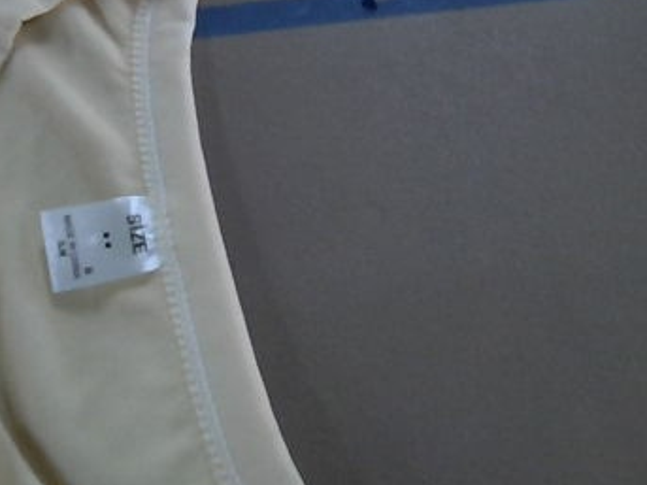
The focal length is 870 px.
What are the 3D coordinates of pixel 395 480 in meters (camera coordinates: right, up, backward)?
(0.015, -0.052, -0.199)

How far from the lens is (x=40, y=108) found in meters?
0.209

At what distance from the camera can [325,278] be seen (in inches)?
8.38

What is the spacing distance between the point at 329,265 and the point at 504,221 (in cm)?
4.5

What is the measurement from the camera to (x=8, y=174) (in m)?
0.206

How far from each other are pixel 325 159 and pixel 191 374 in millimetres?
68

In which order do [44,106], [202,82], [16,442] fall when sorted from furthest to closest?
[202,82] > [44,106] > [16,442]

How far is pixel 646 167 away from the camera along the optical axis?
0.747 ft

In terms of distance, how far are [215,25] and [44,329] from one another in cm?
9.7

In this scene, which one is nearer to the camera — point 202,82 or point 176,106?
point 176,106

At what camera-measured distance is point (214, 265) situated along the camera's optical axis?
0.645 feet

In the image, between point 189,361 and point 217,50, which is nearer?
point 189,361

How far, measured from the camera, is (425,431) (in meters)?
0.203

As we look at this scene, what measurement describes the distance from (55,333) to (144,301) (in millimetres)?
21

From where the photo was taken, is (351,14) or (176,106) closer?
(176,106)

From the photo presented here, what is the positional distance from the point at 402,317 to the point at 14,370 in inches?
3.57

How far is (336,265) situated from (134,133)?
5.9 centimetres

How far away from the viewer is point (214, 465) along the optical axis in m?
0.181

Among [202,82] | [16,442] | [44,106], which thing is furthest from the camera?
[202,82]

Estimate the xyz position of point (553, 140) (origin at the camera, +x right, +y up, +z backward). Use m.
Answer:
(0.058, 0.026, -0.229)

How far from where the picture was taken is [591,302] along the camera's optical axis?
21.5 centimetres

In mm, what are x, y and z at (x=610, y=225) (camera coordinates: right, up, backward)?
(70, 4, -222)

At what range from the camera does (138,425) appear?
0.609ft
